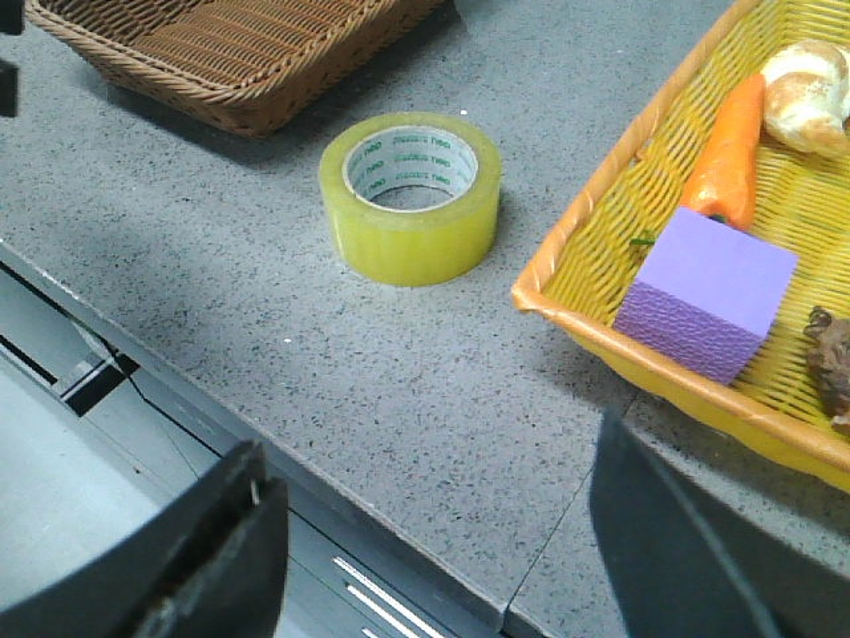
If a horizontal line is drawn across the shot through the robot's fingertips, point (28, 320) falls above it.
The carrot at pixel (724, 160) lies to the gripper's right.
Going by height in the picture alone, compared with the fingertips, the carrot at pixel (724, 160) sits higher.
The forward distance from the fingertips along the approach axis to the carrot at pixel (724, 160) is 30 cm.
